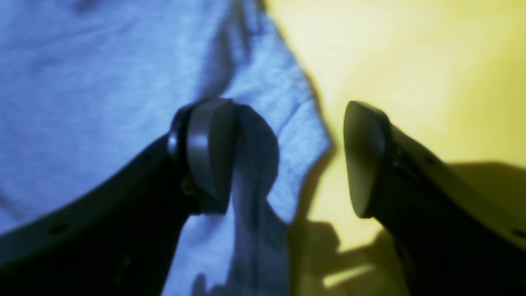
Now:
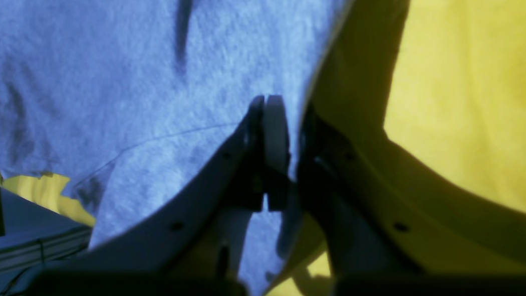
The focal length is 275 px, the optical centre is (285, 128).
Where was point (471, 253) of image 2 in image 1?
on the gripper
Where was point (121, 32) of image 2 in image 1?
out of view
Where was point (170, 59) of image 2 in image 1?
out of view
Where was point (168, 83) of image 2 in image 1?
out of view
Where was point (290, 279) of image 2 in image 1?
out of view
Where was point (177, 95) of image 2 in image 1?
out of view
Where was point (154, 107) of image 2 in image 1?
out of view
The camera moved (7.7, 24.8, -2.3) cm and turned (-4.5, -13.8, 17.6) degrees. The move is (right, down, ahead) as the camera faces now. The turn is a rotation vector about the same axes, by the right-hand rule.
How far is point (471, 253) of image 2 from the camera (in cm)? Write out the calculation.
Match in image 1: it moves with the camera, so can't triangulate
Depth ≈ 5.2 cm
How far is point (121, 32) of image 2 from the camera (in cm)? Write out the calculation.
Match in image 1: out of view, so can't triangulate
Depth ≈ 18.5 cm
